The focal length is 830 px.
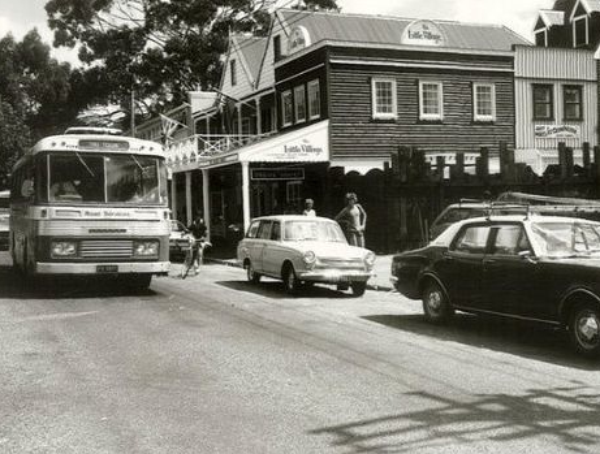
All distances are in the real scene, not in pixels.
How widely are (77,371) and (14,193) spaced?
11.5 meters

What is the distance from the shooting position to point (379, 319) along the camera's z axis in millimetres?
12579

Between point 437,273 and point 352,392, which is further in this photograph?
point 437,273

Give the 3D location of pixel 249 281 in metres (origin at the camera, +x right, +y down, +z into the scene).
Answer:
(-1.14, 1.23, 18.96)

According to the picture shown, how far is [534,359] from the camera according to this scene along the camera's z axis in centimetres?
904

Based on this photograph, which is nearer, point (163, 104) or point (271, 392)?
point (271, 392)

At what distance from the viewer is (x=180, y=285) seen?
18.4m

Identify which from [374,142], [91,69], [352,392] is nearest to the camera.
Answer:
[352,392]

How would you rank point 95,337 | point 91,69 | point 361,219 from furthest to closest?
point 91,69
point 361,219
point 95,337

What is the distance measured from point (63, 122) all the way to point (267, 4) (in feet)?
92.0

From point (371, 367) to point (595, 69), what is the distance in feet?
99.4

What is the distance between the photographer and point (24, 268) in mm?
18151

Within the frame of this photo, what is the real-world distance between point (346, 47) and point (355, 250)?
15.7 m

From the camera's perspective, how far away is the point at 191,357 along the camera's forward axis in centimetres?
924

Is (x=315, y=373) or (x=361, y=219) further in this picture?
(x=361, y=219)

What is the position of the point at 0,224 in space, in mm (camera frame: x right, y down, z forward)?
(-12540, -126, 35468)

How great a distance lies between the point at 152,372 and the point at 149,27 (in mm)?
43581

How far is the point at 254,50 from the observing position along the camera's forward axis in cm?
4063

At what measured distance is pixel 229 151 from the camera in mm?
29884

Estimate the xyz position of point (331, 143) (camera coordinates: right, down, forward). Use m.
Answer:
(1.13, -3.02, 30.04)

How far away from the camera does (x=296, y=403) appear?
7.05 m

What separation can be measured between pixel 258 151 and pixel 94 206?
12204 mm

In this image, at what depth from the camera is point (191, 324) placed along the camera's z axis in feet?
38.9
